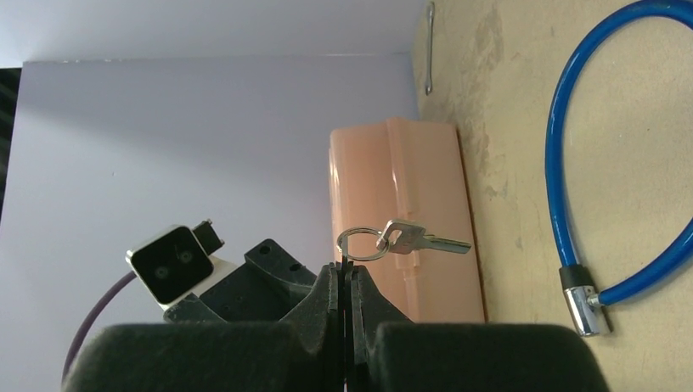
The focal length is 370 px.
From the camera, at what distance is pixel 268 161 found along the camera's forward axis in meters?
0.844

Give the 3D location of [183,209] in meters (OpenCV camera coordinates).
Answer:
(-0.357, 0.029, 0.806)

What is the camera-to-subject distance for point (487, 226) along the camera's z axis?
527mm

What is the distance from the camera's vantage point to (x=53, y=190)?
31.61 inches

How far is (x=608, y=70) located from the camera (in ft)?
0.950

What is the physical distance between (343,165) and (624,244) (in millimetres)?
380

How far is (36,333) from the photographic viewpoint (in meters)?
0.730

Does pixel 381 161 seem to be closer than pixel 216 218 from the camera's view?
Yes

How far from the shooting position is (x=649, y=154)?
0.844 ft

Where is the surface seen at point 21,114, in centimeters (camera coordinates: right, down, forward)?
(-74.0, -18.5, 84.4)

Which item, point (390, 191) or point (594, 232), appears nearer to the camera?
point (594, 232)

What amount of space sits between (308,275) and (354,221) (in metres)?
0.347

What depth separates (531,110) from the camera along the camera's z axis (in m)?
0.401

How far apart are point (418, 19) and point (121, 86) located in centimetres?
70.2

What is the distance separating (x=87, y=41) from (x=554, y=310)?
101.0 centimetres

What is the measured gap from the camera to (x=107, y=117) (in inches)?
33.52

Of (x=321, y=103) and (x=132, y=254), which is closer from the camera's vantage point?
(x=132, y=254)

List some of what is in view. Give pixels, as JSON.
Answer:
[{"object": "ring", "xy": [357, 243]}, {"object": "blue cable lock", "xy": [556, 165]}]
